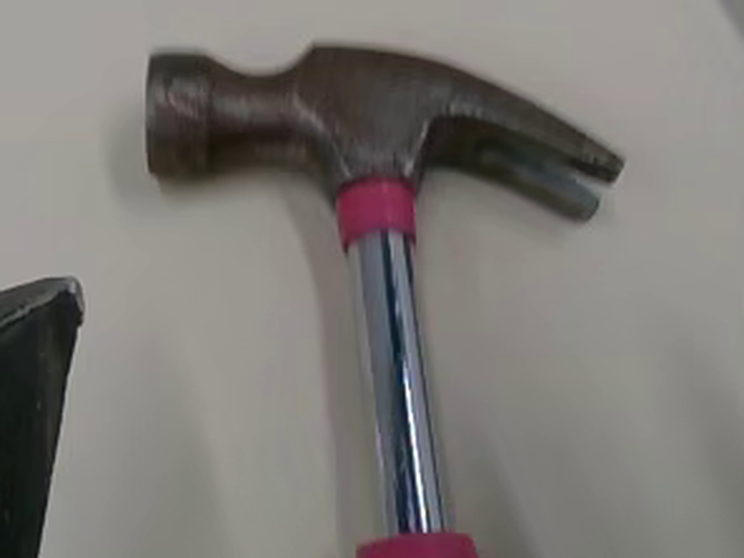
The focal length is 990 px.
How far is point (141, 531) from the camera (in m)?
0.127
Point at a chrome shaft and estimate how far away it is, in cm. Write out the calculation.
Pixel: (382, 256)
Edge pixels: (378, 234), (418, 532)
Size in pixels = √((418 − 378)² + (532 − 234)²) = 301 px
Actual size ≈ 4.3 cm
Distance = focal length × actual size / size in pixels = 990 × 4.3 / 301 = 14.1 cm
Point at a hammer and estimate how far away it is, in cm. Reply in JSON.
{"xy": [354, 118], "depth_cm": 15.4}
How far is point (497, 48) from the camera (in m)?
0.175
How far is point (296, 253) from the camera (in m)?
0.153
